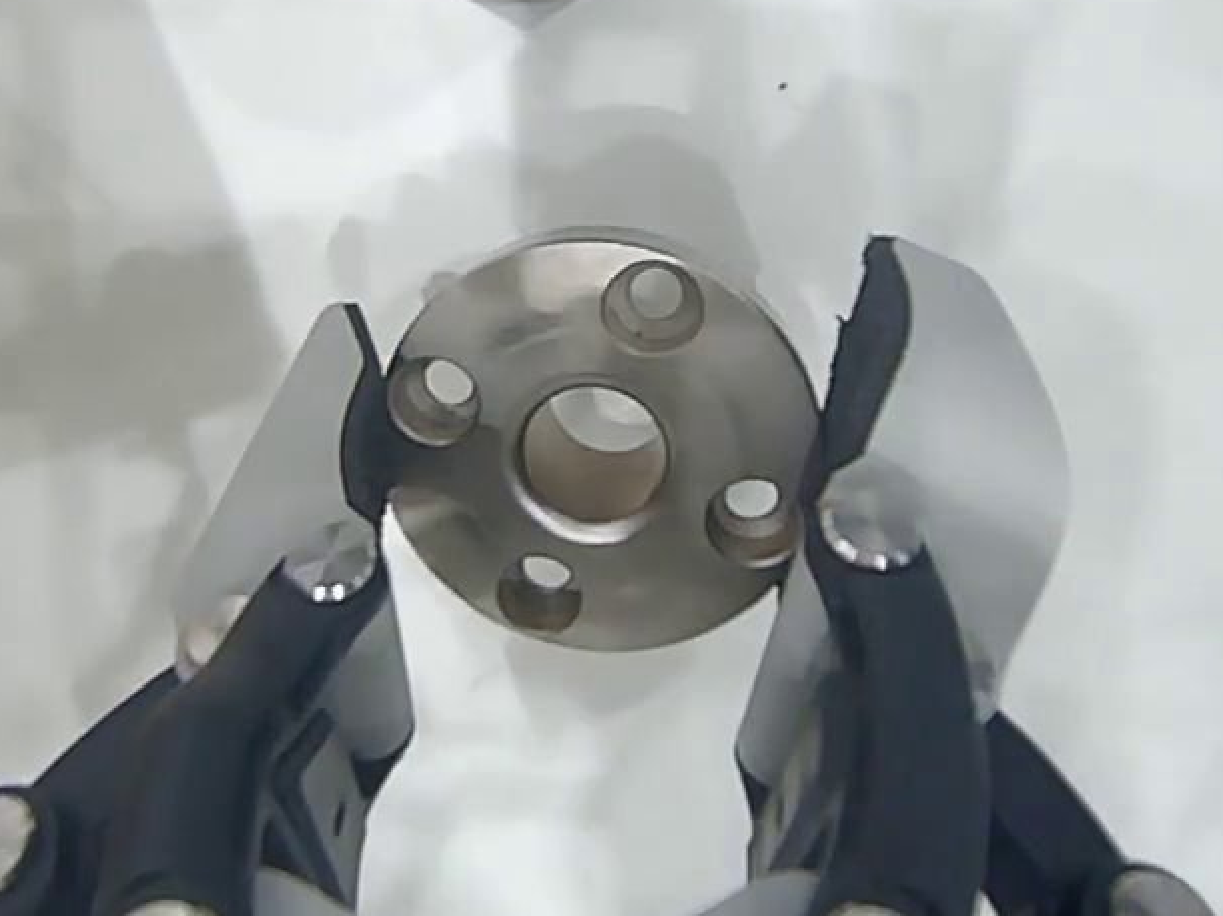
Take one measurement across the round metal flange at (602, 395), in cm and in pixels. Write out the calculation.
Physical size ≈ 5.1 cm
Opposite edges: (602, 233), (602, 648)
Size in pixels = 648 - 233 = 415 px
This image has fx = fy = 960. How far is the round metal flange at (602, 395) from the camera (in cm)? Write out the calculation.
Distance from the camera = focal length · physical size / size in pixels = 960 · 5.1 / 415 = 11.8 cm
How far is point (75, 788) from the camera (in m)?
0.08
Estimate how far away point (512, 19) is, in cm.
14.2
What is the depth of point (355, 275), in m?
0.16
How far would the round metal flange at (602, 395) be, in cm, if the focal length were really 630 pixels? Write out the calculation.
Distance from the camera = focal length · physical size / size in pixels = 630 · 5.1 / 415 = 7.7 cm
